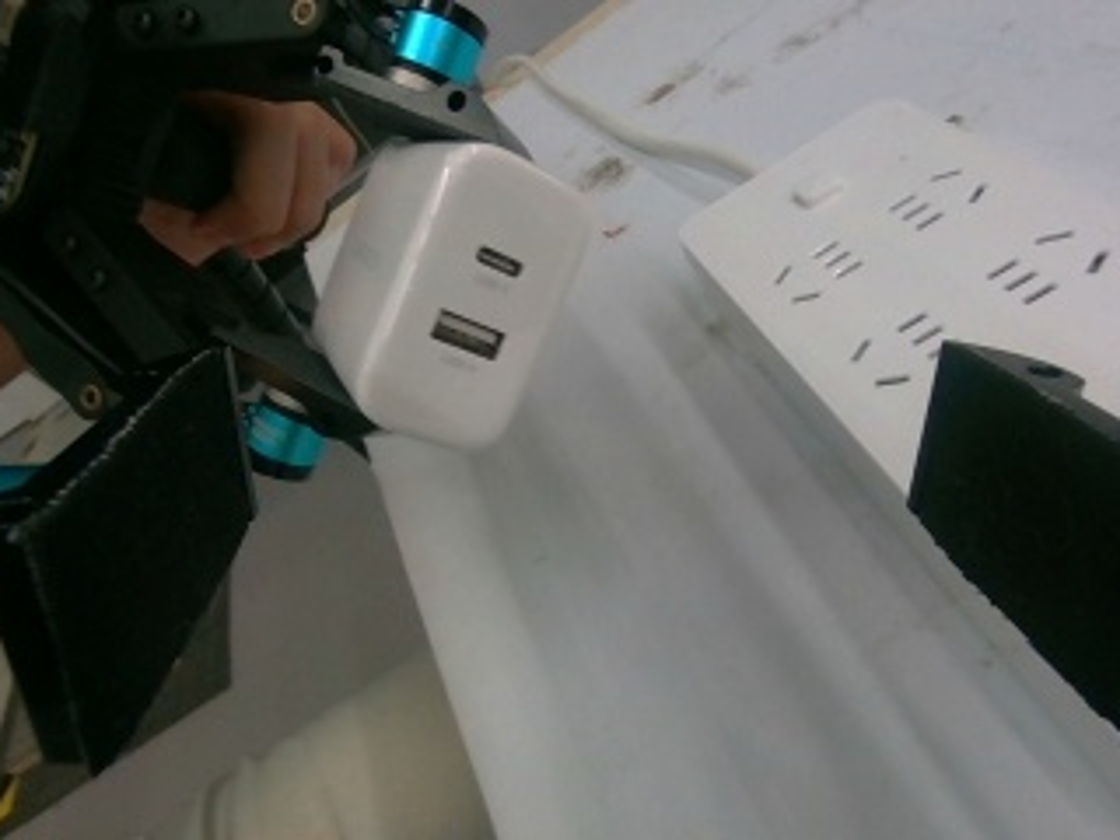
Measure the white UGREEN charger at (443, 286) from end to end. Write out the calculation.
Actual span ~ 4.8 cm
Endpoints: (382, 426), (504, 151)
Apparent span = sqrt((504 - 382)**2 + (426 - 151)**2) = 301 px
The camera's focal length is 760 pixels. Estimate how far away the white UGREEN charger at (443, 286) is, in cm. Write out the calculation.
Distance from the camera = focal length * actual span / apparent span = 760 * 4.8 / 301 = 12.1 cm
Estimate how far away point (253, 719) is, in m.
1.279
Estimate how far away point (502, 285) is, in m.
0.123
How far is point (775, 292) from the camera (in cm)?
22.8
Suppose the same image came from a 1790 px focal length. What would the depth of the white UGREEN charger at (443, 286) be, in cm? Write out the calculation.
Distance from the camera = focal length * actual span / apparent span = 1790 * 4.8 / 301 = 28.5 cm
